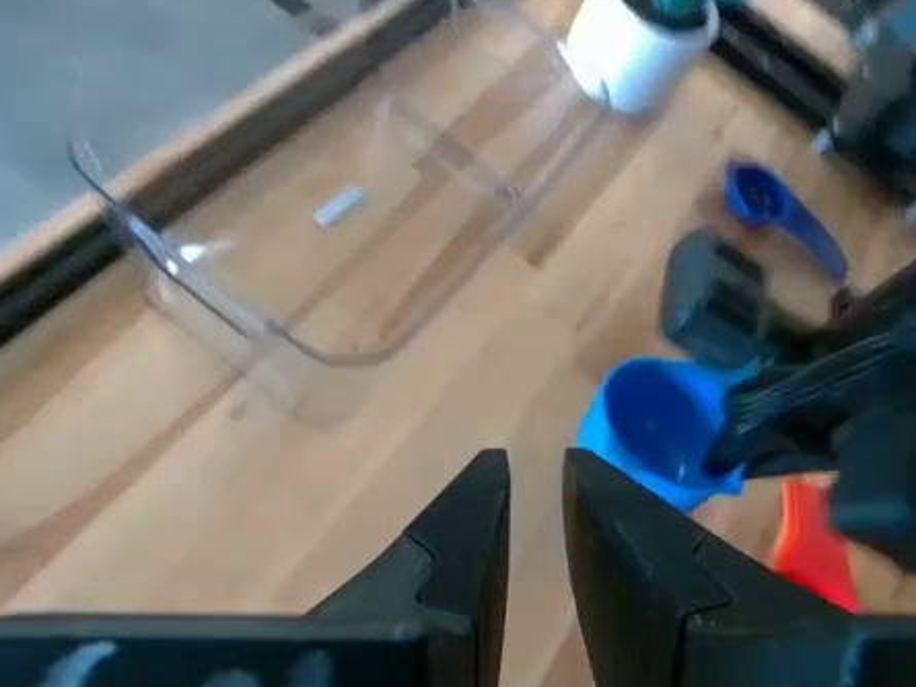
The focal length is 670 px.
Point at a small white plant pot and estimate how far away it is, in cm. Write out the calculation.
Pixel: (630, 58)
Edges: (563, 47), (696, 59)
Span in the image = sqrt((696 - 563)^2 + (59 - 47)^2) = 134 px
Real span: about 10.9 cm
Distance = focal length * real span / span in the image = 670 * 10.9 / 134 = 54.5 cm
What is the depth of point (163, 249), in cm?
37.9
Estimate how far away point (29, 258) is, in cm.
34.3
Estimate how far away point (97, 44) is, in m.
1.494
